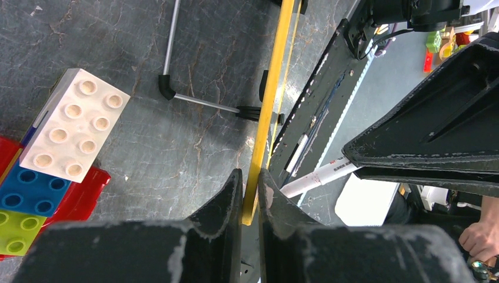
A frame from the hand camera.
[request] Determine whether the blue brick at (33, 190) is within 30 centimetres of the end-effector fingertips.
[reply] Yes
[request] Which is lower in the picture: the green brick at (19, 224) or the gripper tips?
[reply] The green brick at (19, 224)
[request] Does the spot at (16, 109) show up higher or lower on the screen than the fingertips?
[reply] Higher
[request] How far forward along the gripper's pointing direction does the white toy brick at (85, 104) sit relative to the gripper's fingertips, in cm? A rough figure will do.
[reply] Around 3 centimetres
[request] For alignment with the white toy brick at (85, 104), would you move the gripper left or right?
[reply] Left
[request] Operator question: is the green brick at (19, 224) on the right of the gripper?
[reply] No
